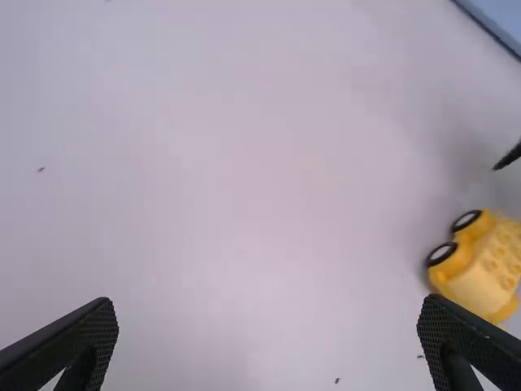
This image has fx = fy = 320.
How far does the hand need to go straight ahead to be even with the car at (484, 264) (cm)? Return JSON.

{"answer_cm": 11.0}

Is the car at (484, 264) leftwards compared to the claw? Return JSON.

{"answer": false}

